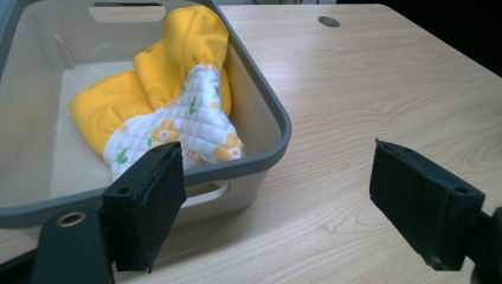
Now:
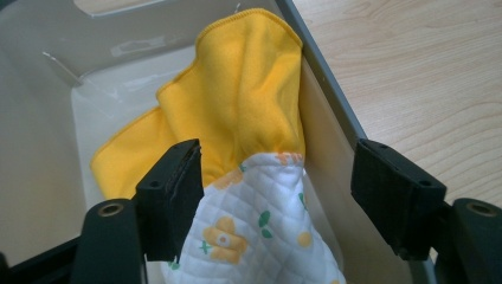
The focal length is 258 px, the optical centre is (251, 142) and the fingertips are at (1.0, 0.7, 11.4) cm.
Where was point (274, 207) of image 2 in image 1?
[199, 91]
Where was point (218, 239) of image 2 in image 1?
[160, 135]
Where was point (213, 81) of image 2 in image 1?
[172, 38]
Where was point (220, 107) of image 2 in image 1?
[174, 51]
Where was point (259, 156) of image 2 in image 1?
[194, 68]
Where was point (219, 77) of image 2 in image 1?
[175, 34]
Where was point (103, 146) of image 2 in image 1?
[84, 91]
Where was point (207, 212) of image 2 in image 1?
[155, 122]
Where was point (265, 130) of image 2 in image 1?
[198, 52]
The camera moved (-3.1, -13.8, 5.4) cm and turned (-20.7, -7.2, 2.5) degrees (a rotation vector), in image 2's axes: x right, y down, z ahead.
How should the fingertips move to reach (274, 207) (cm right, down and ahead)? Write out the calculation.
Match in image 1: (199, 91)
Lens distortion: small
Without the rotation = (199, 91) rotated by (20.7, 7.2, -2.5) degrees = (222, -14)
Shift in y = -14 - 207 = -221 px
Pixels from centre = -14 - 142 = -156 px
Depth = (focal length * move down - pixels from centre * move ahead) / shift = (258 * (-13.8) - (-156) * 5.4) / (-221) = (-3560.4 - (-842.4)) / (-221) = -2718 / (-221) = 12.3 cm
Right of the camera = (x - centre x) * depth / focal length = (274 - 251) * 12.3 / 258 = 1.1 cm
Down from the camera = (y - centre y) * depth / focal length = (207 - 142) * 12.3 / 258 = 3.1 cm
From the fingertips = (right, down, depth) - fingertips = (1.1, 3.1, 12.3) - (1.0, 0.7, 11.4) = (0.1, 2.4, 0.9) cm
Between the fingers? no
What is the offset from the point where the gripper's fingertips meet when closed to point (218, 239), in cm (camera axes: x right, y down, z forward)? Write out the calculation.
Match in image 1: (160, 135)
Lens distortion: small
Without the rotation = (160, 135) rotated by (20.7, 7.2, -2.5) degrees = (188, 42)
Shift in y = 42 - 239 = -197 px
Pixels from centre = 42 - 142 = -100 px
Depth = (focal length * move down - pixels from centre * move ahead) / shift = (258 * (-13.8) - (-100) * 5.4) / (-197) = (-3560.4 - (-540)) / (-197) = -3020.4 / (-197) = 15.3 cm
Right of the camera = (x - centre x) * depth / focal length = (218 - 251) * 15.3 / 258 = -2.0 cm
Down from the camera = (y - centre y) * depth / focal length = (239 - 142) * 15.3 / 258 = 5.8 cm
From the fingertips = (right, down, depth) - fingertips = (-2.0, 5.8, 15.3) - (1.0, 0.7, 11.4) = (-3.0, 5.1, 3.9) cm
Between the fingers? no
